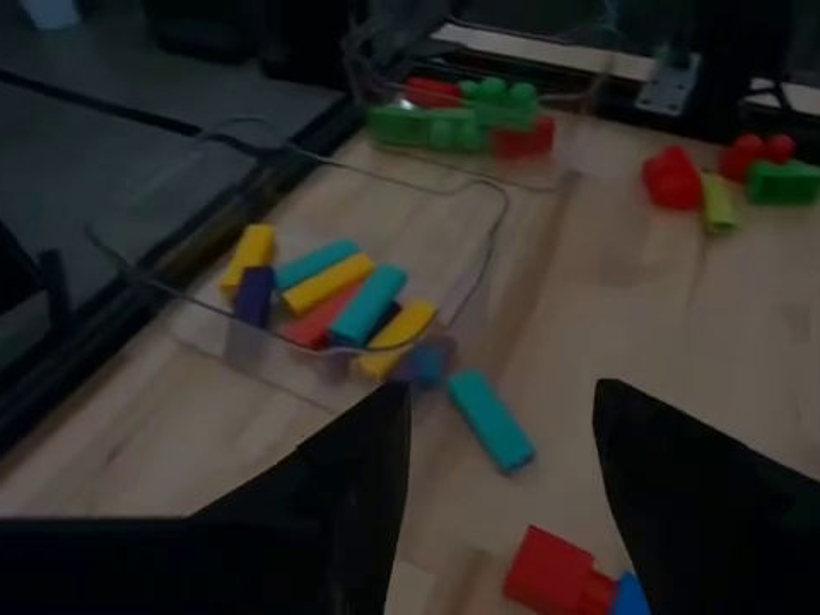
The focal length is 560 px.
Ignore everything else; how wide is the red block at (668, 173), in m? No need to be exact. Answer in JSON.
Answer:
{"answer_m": 0.05}
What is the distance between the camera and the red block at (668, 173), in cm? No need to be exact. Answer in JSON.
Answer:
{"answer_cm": 53}
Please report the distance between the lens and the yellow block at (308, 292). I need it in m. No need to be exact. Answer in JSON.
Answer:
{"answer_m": 0.43}
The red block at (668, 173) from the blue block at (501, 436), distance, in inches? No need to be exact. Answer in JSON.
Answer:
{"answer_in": 13}
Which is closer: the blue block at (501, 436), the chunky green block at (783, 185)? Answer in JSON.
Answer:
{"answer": "blue block"}
